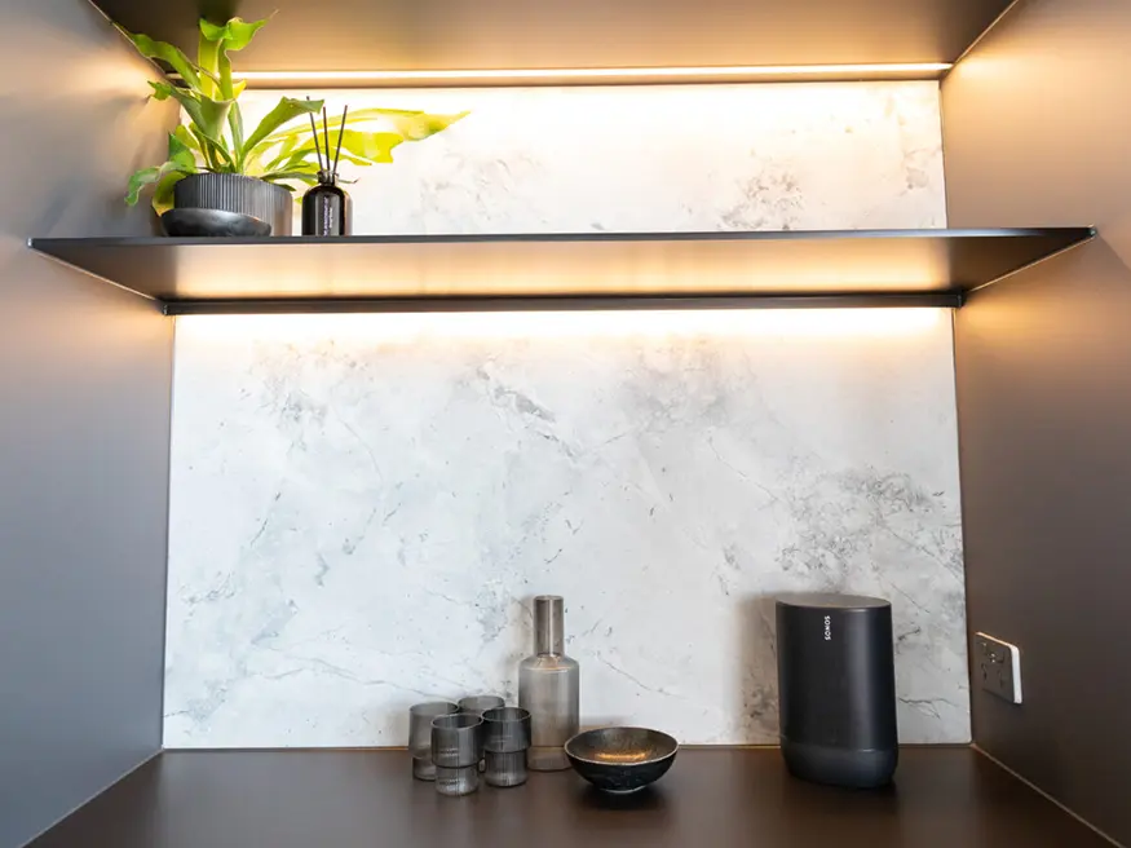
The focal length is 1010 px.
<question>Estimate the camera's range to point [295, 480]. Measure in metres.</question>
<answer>1.319 m.</answer>
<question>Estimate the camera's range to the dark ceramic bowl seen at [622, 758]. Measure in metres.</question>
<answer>1.172 m.</answer>
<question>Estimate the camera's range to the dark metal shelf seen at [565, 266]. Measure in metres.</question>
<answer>1.161 m.</answer>
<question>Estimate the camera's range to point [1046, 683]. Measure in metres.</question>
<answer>1.120 m.</answer>
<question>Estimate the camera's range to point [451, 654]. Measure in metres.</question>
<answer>1.292 m.</answer>
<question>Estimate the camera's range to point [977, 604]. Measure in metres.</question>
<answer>1.268 m.</answer>
